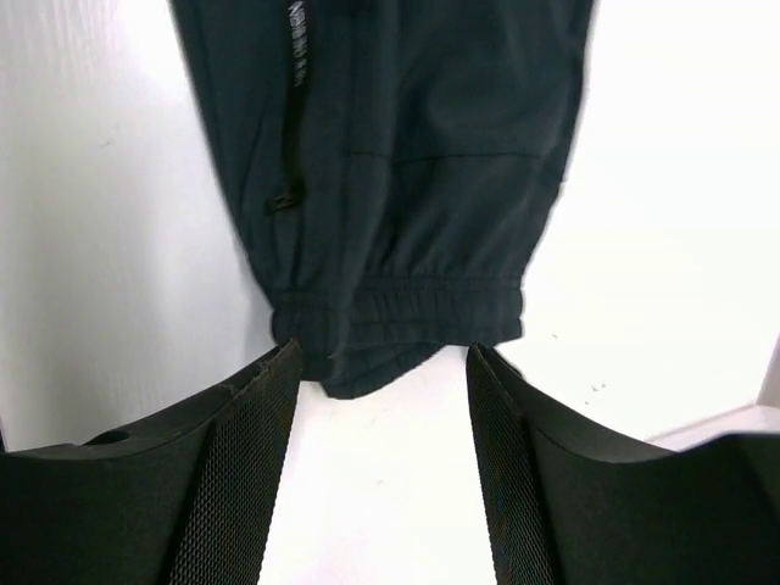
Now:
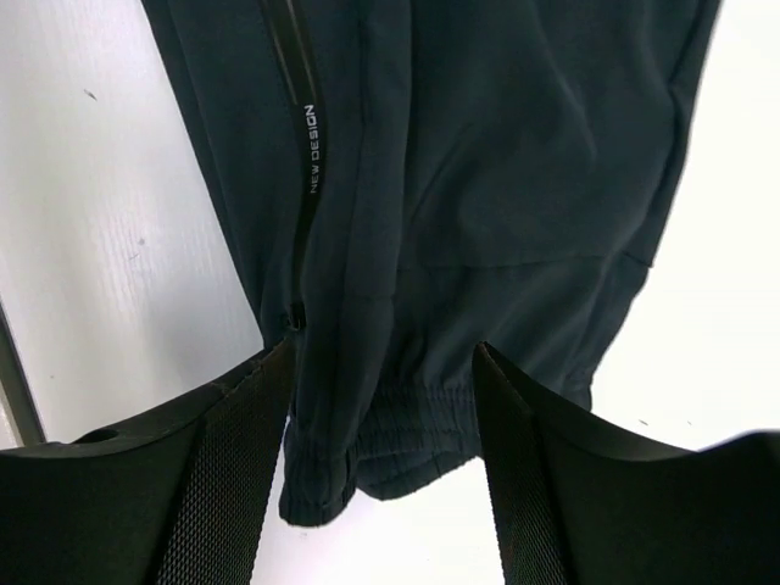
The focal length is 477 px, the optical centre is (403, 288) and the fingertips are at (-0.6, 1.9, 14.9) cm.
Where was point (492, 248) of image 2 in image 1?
[458, 133]
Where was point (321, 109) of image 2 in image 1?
[310, 7]
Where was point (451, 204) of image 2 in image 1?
[418, 103]
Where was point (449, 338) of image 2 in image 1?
[418, 223]
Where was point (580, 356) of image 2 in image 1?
[517, 253]
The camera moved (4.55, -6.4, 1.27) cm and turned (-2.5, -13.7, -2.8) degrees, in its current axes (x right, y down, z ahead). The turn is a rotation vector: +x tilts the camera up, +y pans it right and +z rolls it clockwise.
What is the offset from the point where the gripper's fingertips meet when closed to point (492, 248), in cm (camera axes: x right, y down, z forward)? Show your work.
In image 1: (458, 133)
Lens distortion: small
Corrected for the turn = (458, 133) rotated by (2.5, 13.7, 2.8) degrees = (590, 105)
Disparity in y = 105 - 248 = -143 px
Pixels from centre = 105 - 288 = -183 px
Depth = (focal length · move down - pixels from centre · move ahead) / disparity = (477 · (-6.4) - (-183) · 1.27) / (-143) = (-3052.8 - (-232.41)) / (-143) = -2820.39 / (-143) = 19.7 cm
Right of the camera = (x - centre x) · depth / focal length = (492 - 403) · 19.7 / 477 = 3.7 cm
Down from the camera = (y - centre y) · depth / focal length = (248 - 288) · 19.7 / 477 = -1.7 cm
Offset = (right, down, depth) - fingertips = (3.7, -1.7, 19.7) - (-0.6, 1.9, 14.9) = (4.3, -3.6, 4.8) cm
Would closing now pinch that exact spot? no
